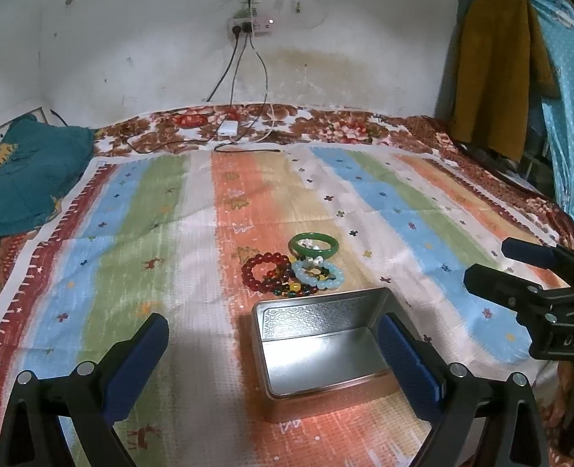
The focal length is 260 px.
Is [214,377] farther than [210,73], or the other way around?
[210,73]

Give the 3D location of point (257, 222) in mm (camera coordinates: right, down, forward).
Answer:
(-52, -20, 445)

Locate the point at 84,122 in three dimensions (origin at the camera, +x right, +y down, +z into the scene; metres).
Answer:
(-0.894, -0.515, 0.802)

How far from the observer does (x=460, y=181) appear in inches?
31.53

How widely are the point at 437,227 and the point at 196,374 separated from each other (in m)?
0.523

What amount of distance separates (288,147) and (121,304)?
680mm

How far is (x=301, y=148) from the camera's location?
79.1 cm

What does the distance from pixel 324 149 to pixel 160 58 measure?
77.3 centimetres

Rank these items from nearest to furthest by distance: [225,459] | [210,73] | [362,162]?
1. [225,459]
2. [362,162]
3. [210,73]

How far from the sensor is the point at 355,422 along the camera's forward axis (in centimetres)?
18.3

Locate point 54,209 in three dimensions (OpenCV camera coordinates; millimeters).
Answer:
(-518, -63, 396)

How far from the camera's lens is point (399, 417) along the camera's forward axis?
182mm

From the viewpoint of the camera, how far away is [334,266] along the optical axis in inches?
14.20

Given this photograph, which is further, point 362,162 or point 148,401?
point 362,162

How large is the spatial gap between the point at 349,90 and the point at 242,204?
957mm

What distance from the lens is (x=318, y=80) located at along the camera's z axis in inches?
39.95

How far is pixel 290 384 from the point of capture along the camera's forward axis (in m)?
0.216

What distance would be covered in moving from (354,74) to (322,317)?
3.892 feet

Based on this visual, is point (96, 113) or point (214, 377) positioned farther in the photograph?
point (96, 113)

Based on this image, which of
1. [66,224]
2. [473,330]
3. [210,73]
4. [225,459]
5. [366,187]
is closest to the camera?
[225,459]

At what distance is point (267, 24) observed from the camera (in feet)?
2.591

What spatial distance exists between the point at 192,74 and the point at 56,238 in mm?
845

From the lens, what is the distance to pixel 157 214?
0.436 metres
